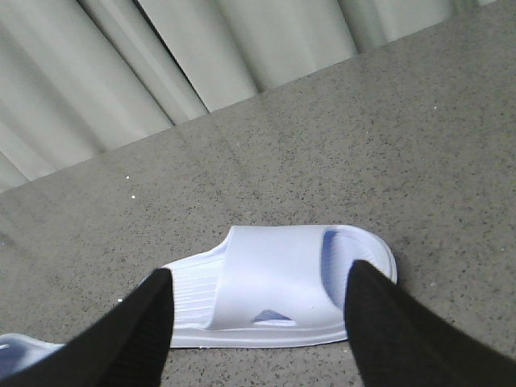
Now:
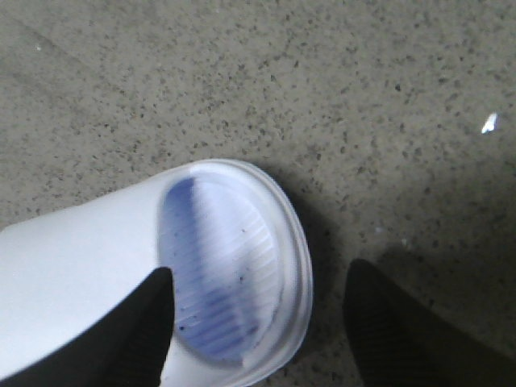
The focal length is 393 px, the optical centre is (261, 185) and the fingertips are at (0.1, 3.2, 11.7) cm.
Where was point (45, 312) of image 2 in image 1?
[260, 260]
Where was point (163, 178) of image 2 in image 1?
[322, 226]
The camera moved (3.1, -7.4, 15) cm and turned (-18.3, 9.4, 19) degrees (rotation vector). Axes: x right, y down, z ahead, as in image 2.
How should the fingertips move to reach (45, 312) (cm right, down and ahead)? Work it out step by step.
Same point in image 1: (260, 260)
Lens distortion: small
With the camera's turn undone = (260, 260) rotated by (18.3, -9.4, -19) degrees = (200, 142)
Shift in y = 142 - 312 = -170 px
Pixels from centre = 142 - 185 = -43 px
Depth = (focal length × move down - pixels from centre × move ahead) / shift = (393 × (-7.4) - (-43) × 15) / (-170) = (-2908.2 - (-645)) / (-170) = -2263.2 / (-170) = 13.3 cm
Right of the camera = (x - centre x) × depth / focal length = (45 - 261) × 13.3 / 393 = -7.3 cm
Down from the camera = (y - centre y) × depth / focal length = (312 - 185) × 13.3 / 393 = 4.3 cm
Offset = (right, down, depth) - fingertips = (-7.3, 4.3, 13.3) - (0.1, 3.2, 11.7) = (-7.4, 1.1, 1.6) cm
Between the fingers? no
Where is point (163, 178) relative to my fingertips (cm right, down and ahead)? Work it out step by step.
Same point in image 1: (322, 226)
Lens distortion: small
With the camera's turn undone = (322, 226) rotated by (18.3, -9.4, -19) degrees = (247, 89)
Shift in y = 89 - 178 = -89 px
Pixels from centre = 89 - 185 = -96 px
Depth = (focal length × move down - pixels from centre × move ahead) / shift = (393 × (-7.4) - (-96) × 15) / (-89) = (-2908.2 - (-1440)) / (-89) = -1468.2 / (-89) = 16.5 cm
Right of the camera = (x - centre x) × depth / focal length = (163 - 261) × 16.5 / 393 = -4.1 cm
Down from the camera = (y - centre y) × depth / focal length = (178 - 185) × 16.5 / 393 = -0.3 cm
Offset = (right, down, depth) - fingertips = (-4.1, -0.3, 16.5) - (0.1, 3.2, 11.7) = (-4.2, -3.5, 4.8) cm
Between the fingers? no
